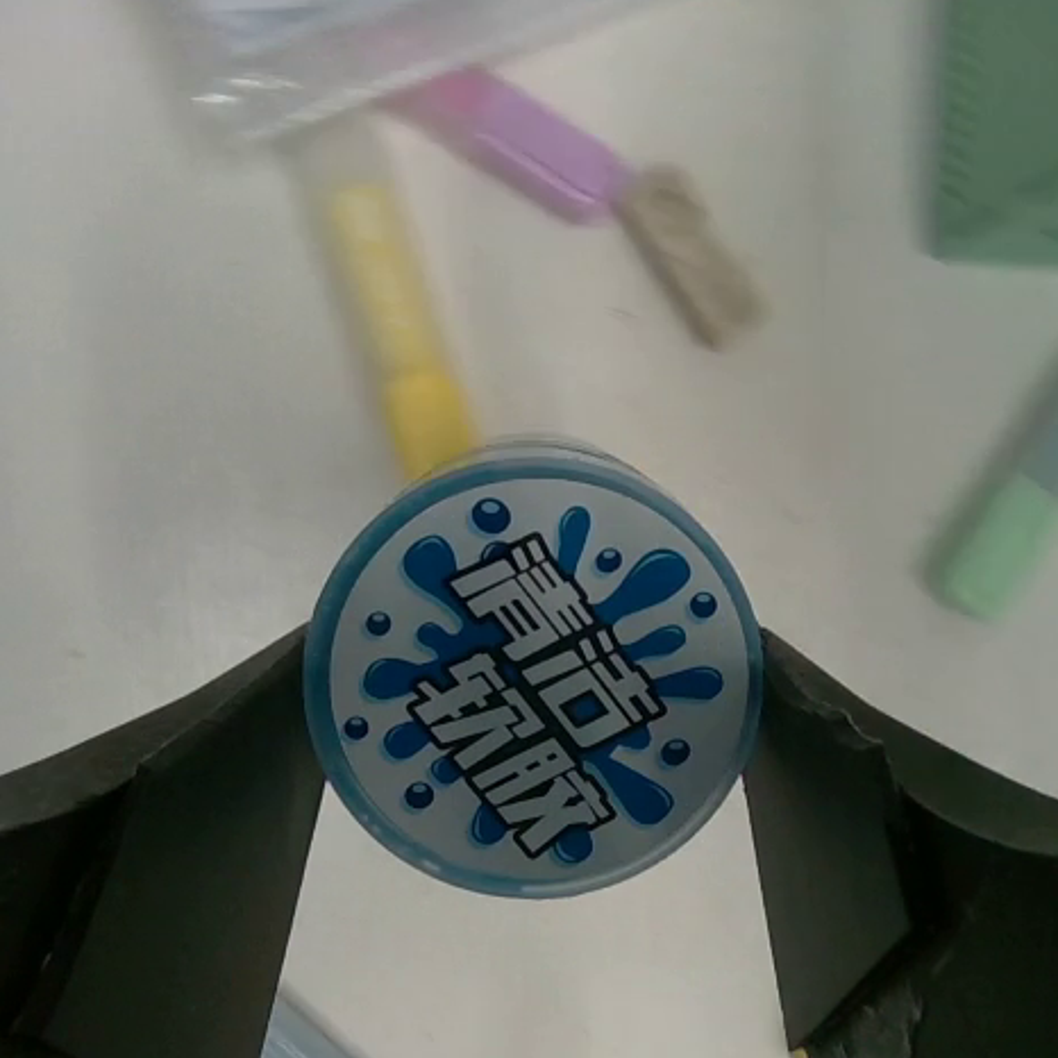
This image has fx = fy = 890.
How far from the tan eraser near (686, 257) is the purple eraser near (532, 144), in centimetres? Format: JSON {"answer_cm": 5.6}
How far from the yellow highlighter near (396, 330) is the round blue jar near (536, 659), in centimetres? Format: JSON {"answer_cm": 16.7}
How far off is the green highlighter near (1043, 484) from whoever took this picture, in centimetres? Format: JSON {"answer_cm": 29.1}
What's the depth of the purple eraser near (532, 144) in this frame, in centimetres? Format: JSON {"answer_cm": 25.4}
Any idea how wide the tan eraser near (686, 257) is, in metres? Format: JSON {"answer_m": 0.020}
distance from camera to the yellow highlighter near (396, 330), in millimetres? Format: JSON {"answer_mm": 259}
